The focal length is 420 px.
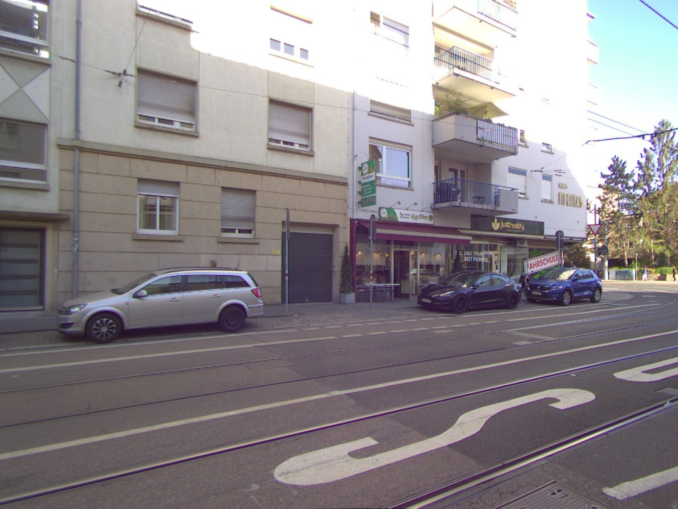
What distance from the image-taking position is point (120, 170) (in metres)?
12.8

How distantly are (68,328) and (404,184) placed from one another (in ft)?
43.5

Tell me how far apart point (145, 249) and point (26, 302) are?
3.22m

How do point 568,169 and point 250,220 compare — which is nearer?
point 250,220

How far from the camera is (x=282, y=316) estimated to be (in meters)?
12.5

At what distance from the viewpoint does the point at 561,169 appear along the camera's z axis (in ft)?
79.6

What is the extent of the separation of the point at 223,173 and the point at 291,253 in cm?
370

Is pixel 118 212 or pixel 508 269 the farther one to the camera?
pixel 508 269

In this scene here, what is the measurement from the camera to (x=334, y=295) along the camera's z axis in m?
16.5

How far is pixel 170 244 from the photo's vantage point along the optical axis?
1347cm

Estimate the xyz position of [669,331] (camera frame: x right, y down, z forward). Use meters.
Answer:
(7.38, 1.64, 8.86)

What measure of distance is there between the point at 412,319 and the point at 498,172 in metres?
12.8

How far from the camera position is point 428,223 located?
1927 cm

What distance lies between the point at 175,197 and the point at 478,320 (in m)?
10.1

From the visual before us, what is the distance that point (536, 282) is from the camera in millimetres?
17593

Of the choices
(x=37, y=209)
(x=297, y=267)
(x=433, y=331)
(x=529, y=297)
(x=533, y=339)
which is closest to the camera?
(x=533, y=339)

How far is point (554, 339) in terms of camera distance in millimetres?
7923

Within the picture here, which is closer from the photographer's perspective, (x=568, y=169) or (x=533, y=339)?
(x=533, y=339)

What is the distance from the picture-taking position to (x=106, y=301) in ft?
30.1

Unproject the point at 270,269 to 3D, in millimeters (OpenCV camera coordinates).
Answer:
(-2417, 502, 15097)

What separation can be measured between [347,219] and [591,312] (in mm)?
9175

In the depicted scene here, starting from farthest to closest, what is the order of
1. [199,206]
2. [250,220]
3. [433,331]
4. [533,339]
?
[250,220], [199,206], [433,331], [533,339]

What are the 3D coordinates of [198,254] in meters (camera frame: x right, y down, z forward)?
(-4.54, -0.01, 13.87)
